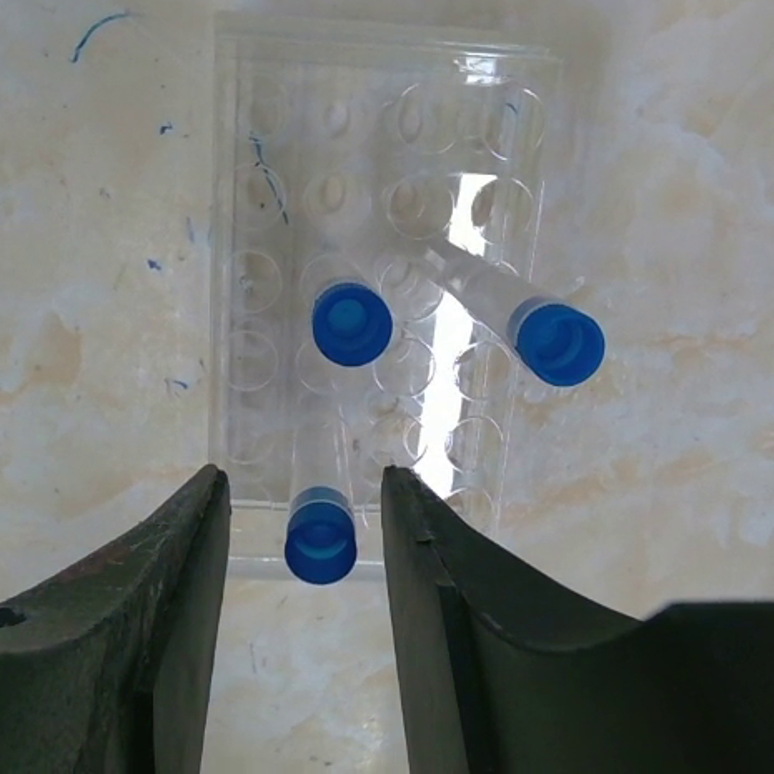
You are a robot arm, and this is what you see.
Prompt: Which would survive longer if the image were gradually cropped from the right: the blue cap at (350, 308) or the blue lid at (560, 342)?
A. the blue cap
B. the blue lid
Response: A

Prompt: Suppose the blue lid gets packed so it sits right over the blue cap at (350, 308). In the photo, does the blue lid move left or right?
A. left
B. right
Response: A

